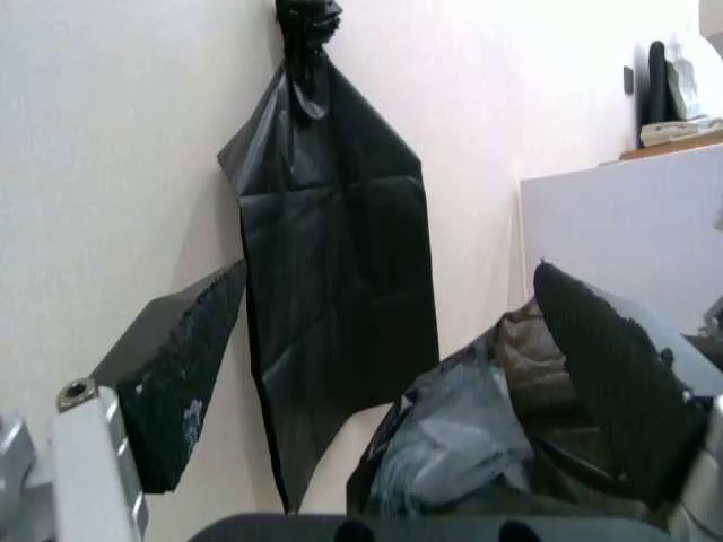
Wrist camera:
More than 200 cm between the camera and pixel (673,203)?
No

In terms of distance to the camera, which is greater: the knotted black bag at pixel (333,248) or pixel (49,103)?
knotted black bag at pixel (333,248)

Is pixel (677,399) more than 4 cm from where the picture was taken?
Yes

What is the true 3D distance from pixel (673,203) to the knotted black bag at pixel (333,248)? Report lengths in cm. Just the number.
66.3

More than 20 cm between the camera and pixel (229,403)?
Yes

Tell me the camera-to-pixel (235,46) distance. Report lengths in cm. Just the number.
38.4

